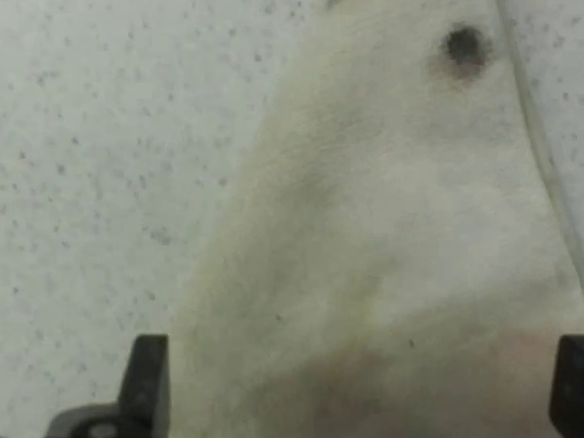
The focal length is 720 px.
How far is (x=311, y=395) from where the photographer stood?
9.33 inches

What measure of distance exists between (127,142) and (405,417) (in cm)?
12.8

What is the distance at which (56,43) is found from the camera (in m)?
0.230

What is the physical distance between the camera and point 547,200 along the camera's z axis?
230 millimetres

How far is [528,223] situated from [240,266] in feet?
0.295

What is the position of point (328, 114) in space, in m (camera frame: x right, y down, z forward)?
(0.011, -0.032, 0.229)

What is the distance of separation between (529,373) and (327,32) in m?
0.125

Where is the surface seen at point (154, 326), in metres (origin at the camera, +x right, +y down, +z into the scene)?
(-0.046, 0.036, 0.238)

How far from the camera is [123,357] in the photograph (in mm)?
240

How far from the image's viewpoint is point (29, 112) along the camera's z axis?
9.14 inches

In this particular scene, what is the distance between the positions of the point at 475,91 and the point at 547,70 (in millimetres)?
22

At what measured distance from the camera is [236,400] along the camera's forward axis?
0.237m

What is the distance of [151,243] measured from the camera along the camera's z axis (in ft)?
0.772

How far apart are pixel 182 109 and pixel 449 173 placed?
0.085 meters

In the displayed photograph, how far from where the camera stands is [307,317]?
0.235 meters

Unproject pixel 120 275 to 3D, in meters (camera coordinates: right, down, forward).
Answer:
(-0.057, 0.019, 0.237)

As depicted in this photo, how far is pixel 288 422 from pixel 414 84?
4.54 inches

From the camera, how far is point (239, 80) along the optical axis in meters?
0.230
